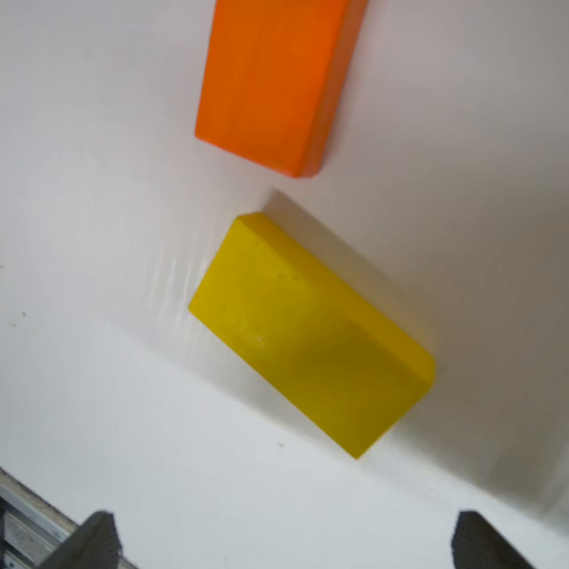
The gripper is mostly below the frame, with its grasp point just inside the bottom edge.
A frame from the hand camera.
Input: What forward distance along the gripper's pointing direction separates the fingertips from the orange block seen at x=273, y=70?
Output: Along where the gripper points, the separation between its tips and the orange block seen at x=273, y=70 is 1.4 in.
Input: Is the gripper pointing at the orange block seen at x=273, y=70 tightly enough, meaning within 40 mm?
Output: no
